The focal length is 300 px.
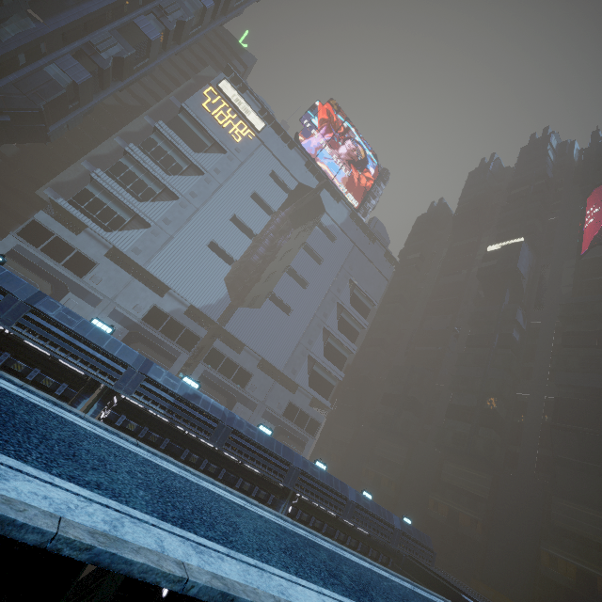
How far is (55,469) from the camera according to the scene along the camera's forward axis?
338 cm

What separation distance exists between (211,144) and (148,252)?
20971 mm

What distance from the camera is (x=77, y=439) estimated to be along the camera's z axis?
15.5 feet

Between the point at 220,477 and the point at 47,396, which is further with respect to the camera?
the point at 220,477

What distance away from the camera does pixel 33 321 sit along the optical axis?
14062 mm

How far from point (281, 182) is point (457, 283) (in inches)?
1584

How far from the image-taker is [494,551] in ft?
106

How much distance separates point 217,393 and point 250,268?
42.1 m

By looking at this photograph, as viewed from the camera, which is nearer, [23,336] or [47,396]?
[47,396]

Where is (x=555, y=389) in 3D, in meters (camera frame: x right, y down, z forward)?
(32.07, 11.20, 37.94)

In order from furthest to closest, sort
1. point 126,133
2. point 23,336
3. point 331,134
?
point 331,134
point 126,133
point 23,336

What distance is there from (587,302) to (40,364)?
54470 mm

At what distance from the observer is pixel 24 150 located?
155 ft

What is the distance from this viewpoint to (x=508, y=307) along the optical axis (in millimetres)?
46344

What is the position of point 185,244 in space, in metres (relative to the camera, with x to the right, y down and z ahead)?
(-16.66, -8.23, 43.53)

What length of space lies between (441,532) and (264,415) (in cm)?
2705

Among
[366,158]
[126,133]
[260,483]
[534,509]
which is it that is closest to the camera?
[260,483]

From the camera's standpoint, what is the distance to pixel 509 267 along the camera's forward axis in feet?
156

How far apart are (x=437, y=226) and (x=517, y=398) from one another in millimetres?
51324

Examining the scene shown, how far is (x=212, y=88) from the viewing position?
48.6 m

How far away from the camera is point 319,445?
58812 mm

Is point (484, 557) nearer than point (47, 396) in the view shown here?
No

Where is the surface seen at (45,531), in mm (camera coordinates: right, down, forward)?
(-1974, 1785, 2326)
